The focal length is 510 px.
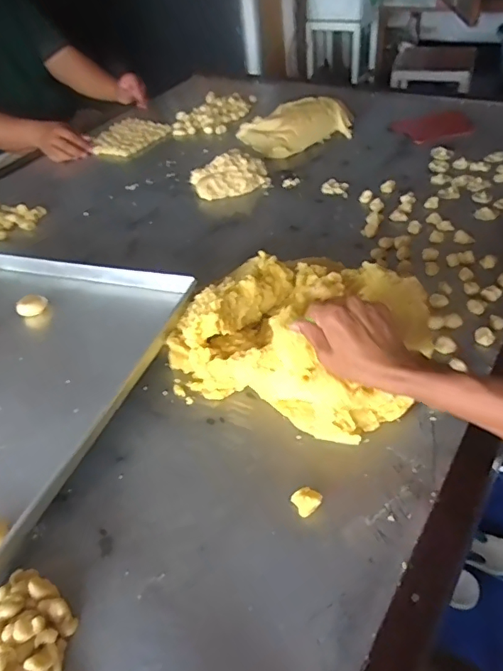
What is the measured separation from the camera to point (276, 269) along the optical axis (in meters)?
0.70

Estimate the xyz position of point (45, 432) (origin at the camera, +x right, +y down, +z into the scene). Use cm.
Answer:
(-24.7, 11.6, 61.2)

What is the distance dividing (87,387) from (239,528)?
0.941 feet

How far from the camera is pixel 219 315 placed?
61.7 cm

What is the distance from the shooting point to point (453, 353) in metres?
0.62

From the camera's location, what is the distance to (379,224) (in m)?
0.83

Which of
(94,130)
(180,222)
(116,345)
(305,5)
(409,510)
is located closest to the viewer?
(409,510)

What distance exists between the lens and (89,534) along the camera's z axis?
513 mm

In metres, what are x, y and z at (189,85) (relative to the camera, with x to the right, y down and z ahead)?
(-0.175, -0.703, 1.441)

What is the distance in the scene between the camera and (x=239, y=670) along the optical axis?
42.1cm

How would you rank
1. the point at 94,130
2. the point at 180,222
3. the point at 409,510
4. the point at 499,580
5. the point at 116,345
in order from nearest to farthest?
the point at 409,510 < the point at 116,345 < the point at 180,222 < the point at 499,580 < the point at 94,130

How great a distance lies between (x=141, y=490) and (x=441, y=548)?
303mm

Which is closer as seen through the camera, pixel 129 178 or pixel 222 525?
pixel 222 525

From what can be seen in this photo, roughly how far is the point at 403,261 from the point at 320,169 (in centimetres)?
36.5

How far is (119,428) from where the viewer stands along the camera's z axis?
0.61m

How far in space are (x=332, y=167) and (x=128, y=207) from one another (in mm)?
420

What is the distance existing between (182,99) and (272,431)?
3.831 ft

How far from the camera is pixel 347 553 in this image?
1.568 ft

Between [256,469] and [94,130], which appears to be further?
[94,130]

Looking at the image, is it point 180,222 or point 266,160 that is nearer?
point 180,222

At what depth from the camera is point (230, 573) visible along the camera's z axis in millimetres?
479

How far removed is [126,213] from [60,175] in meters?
0.27

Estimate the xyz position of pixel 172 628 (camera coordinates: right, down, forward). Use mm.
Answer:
(-69, 255, 446)
